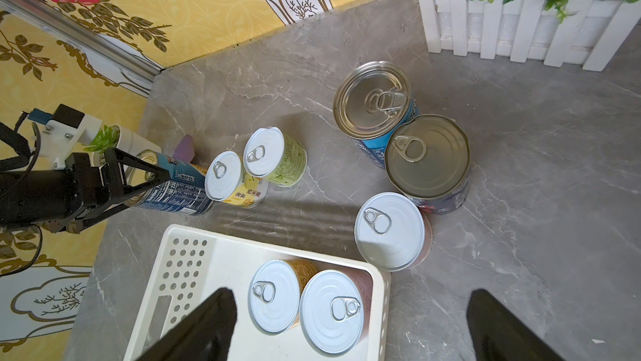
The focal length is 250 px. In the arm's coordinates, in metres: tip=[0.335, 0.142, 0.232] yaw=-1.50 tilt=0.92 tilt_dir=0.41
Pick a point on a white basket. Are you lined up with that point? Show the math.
White basket: at (278, 357)
Where the gripper would land if lowered straight down: (426, 279)
Offset right in the image ≈ -0.199 m
Offset up in the image ≈ -0.093 m
Image right, in the arm's axes = (cos(yaw), sin(yaw)) = (cos(-1.50), sin(-1.50)) = (0.071, -0.997)
Image up, in the arm's axes = (-sin(yaw), cos(yaw)) = (0.997, 0.071)
Move = offset right × image right + offset up × image up = -0.199 × (0.071, -0.997) + (-0.093) × (0.997, 0.071) = (-0.107, 0.192) m
Target = tip + move = (0.335, 0.142) + (-0.107, 0.192) = (0.228, 0.334) m
Length of the move = √((-0.107)² + 0.192²) = 0.220 m
Lined up (within 0.02 m)? 0.220 ≥ 0.02, so no
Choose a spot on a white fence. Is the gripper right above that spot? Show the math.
White fence: at (512, 30)
Where the gripper would land if lowered straight down: (426, 279)
Offset right in the image ≈ 0.130 m
Offset up in the image ≈ 0.252 m
Image right, in the arm's axes = (cos(yaw), sin(yaw)) = (cos(-1.50), sin(-1.50)) = (0.071, -0.997)
Image up, in the arm's axes = (-sin(yaw), cos(yaw)) = (0.997, 0.071)
Move = offset right × image right + offset up × image up = 0.130 × (0.071, -0.997) + 0.252 × (0.997, 0.071) = (0.260, -0.112) m
Target = tip + move = (0.335, 0.142) + (0.260, -0.112) = (0.595, 0.030) m
Length of the move = √(0.260² + (-0.112)²) = 0.283 m
Lined up (within 0.02 m)? 0.283 ≥ 0.02, so no
